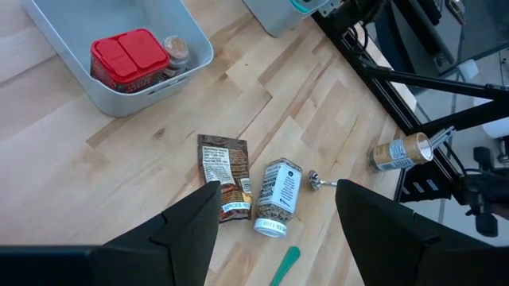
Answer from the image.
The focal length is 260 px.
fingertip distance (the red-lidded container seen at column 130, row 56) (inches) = 8.8
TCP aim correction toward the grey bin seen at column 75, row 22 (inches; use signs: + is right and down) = (-9.3, -3.6)
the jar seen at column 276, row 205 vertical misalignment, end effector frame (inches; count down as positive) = 5.5
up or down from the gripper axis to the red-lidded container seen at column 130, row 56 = up
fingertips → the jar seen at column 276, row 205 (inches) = 9.7
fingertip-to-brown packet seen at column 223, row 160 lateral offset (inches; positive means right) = -2.3
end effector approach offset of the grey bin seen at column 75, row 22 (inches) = 9.8
